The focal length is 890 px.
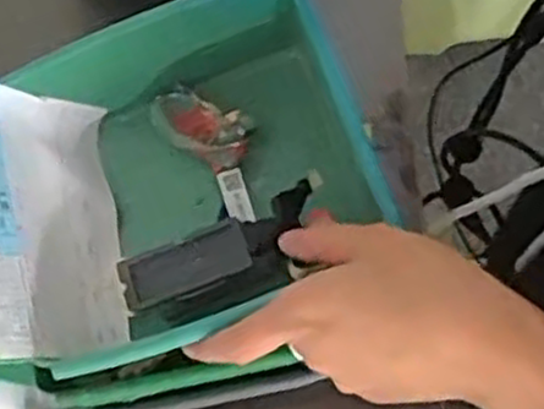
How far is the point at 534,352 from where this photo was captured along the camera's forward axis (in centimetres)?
33.8

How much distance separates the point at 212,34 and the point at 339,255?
15.8 cm

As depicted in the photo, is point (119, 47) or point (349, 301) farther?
point (119, 47)

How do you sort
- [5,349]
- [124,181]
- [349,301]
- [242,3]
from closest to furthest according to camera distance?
[349,301] < [5,349] < [242,3] < [124,181]

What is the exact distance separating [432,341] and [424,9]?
0.931 metres

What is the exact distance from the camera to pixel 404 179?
2.066 ft

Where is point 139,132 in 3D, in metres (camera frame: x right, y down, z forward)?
(-0.076, -0.041, 0.510)

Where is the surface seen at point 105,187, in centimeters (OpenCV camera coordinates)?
(-9.6, -0.9, 50.8)

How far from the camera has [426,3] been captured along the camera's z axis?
1.208 meters

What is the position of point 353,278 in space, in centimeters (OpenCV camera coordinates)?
(3.2, 2.9, 36.3)

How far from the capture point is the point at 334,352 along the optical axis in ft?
1.211

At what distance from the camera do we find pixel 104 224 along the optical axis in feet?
1.642

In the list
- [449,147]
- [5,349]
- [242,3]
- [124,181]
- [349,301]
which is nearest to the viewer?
[349,301]

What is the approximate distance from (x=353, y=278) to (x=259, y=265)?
0.071 meters

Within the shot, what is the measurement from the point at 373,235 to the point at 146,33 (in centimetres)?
17.2

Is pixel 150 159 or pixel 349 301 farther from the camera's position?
pixel 150 159

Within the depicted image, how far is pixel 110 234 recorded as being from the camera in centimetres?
50.0

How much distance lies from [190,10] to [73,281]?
0.529ft

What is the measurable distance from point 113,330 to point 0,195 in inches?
3.79

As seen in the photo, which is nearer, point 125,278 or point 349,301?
point 349,301

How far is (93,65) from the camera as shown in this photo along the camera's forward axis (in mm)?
470

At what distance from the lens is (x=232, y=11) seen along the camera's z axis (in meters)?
0.466

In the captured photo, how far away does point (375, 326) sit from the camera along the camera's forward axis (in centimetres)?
35.8
